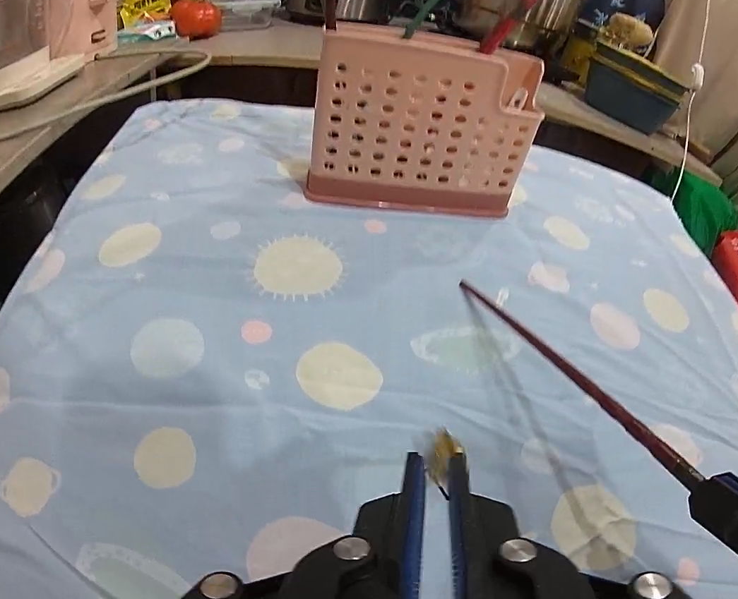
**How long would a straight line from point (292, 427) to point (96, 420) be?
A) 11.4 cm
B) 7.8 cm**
A

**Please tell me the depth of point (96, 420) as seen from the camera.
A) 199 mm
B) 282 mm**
A

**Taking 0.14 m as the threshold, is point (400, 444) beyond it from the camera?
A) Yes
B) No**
A

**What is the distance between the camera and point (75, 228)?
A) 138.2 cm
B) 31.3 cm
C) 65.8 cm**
B

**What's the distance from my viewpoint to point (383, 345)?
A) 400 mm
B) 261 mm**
B

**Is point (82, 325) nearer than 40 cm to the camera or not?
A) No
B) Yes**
B

